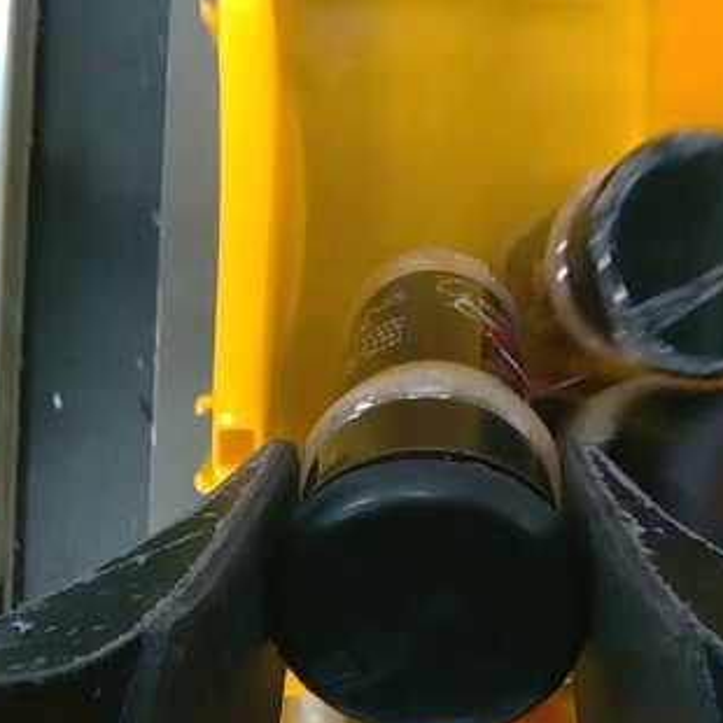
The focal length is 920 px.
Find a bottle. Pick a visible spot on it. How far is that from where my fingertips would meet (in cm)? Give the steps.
Where the fingertips would meet: pixel (431, 465), depth: about 14.9 cm
Bottle: pixel (679, 264), depth: about 14.6 cm
Forward = object depth - fingertip depth = 14.6 - 14.9 = -0.3 cm
Right of the fingertips: about 4.0 cm
Down from the fingertips: about -3.2 cm
Distance = sqrt(forward^2 + right^2 + down^2) = sqrt((-0.3)^2 + 4.0^2 + (-3.2)^2) = 5.1 cm
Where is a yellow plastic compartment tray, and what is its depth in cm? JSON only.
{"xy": [462, 8], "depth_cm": 24.6}
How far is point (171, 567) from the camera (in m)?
0.094
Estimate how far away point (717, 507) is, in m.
0.135
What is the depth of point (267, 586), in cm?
11.6
